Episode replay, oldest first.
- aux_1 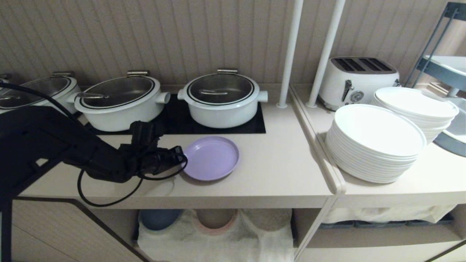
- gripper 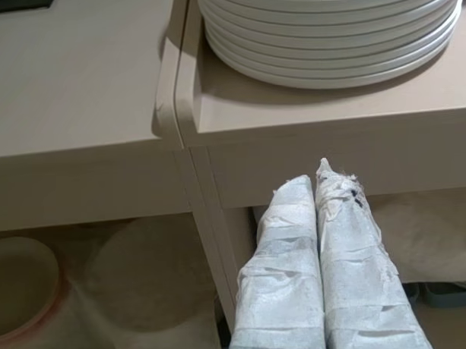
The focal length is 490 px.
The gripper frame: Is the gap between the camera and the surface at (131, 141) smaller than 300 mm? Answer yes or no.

no

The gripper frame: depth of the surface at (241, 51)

415 mm

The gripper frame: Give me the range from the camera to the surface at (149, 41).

510 mm

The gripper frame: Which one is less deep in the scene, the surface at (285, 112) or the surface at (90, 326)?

the surface at (285, 112)

